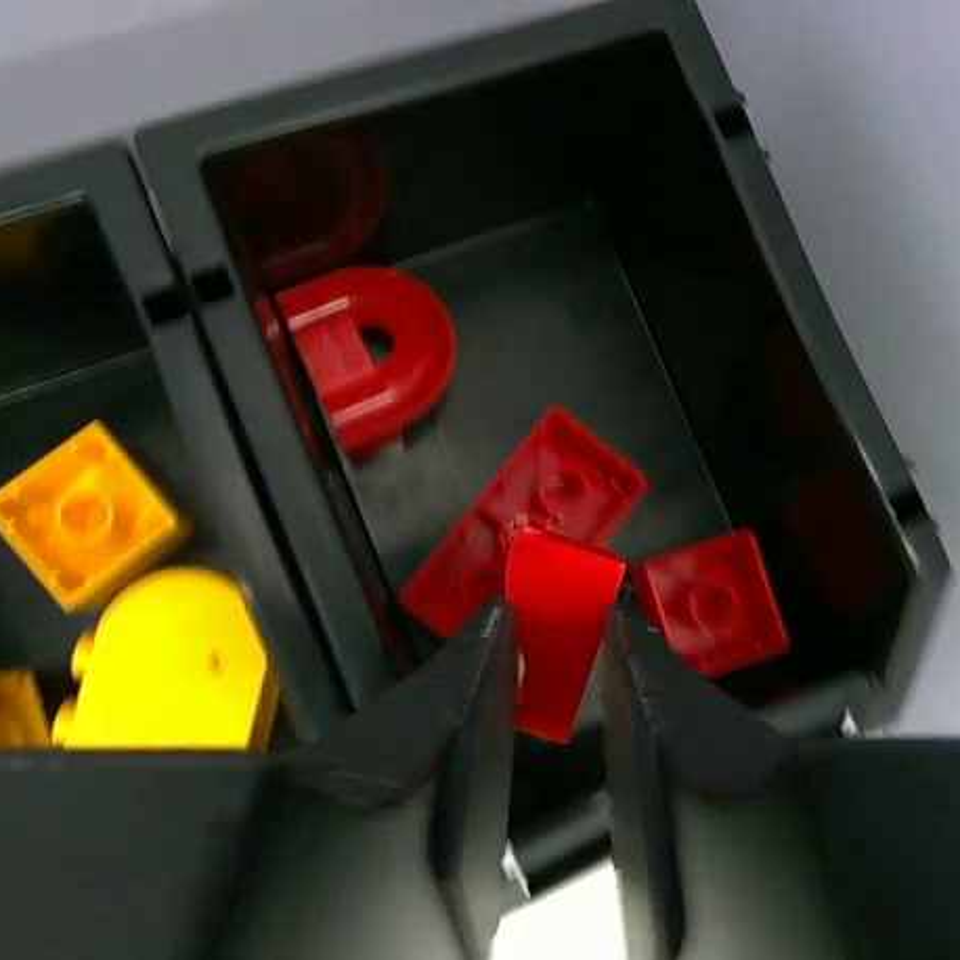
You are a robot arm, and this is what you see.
Input: What is the current distance between the fingertips and the small red lego @ <705, 592>? Answer in inches.
Output: Roughly 3 in.
